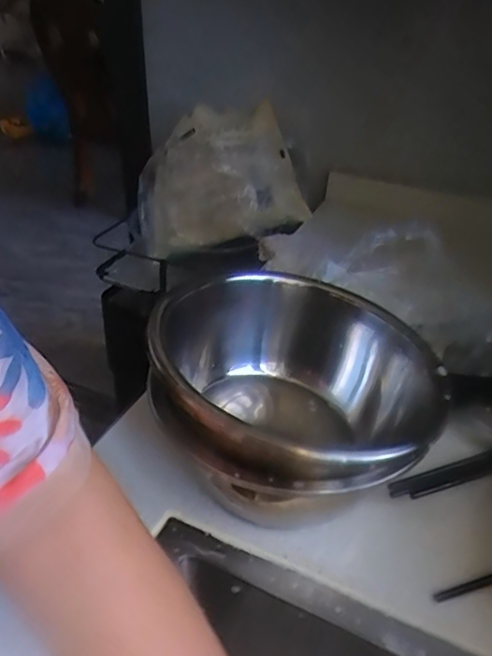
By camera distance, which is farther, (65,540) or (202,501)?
(202,501)

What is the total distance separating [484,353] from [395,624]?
0.864ft

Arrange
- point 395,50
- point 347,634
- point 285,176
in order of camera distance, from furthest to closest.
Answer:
point 285,176, point 395,50, point 347,634

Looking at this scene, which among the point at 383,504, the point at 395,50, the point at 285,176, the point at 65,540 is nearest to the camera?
the point at 65,540

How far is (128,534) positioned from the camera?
27.0 centimetres

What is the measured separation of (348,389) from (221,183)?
426 millimetres

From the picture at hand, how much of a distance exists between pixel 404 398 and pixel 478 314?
19.8cm

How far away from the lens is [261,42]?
86.6 cm

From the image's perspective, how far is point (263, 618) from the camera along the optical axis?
1.170 feet

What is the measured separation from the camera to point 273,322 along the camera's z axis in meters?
0.416

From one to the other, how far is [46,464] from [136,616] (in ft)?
0.275

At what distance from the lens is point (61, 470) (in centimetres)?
25.7

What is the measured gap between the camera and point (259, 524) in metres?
0.366

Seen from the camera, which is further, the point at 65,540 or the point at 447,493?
the point at 447,493

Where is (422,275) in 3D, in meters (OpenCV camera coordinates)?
(0.202, -0.060, 0.603)

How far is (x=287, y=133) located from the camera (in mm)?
841

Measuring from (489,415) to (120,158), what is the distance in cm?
161.2

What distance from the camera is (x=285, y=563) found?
1.159 ft

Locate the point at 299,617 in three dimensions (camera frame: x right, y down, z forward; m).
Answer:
(0.034, 0.185, 0.336)

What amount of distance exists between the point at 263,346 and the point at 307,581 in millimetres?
172

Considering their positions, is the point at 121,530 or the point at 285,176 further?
the point at 285,176

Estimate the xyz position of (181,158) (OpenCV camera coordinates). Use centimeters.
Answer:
(-9.8, -25.9, 80.3)

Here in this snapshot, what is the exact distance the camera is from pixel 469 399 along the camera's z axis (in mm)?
445
